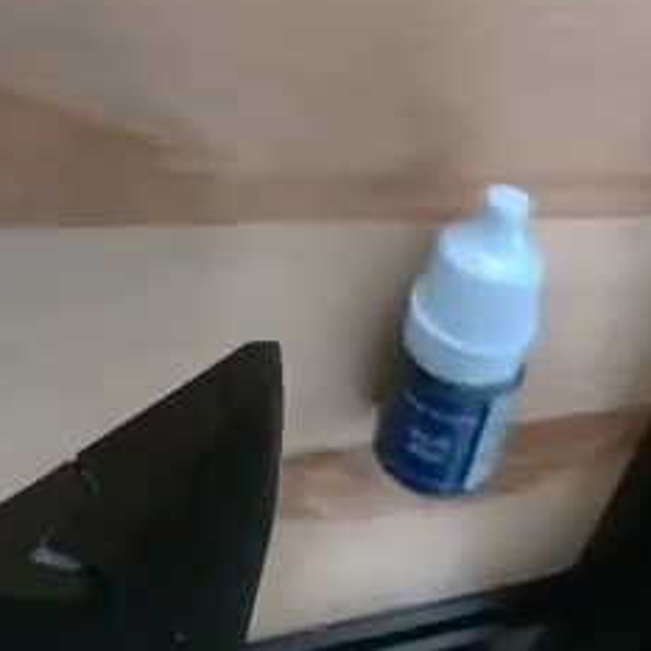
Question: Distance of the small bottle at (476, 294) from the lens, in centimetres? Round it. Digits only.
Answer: 12

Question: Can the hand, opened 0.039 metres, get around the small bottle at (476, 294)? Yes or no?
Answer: yes

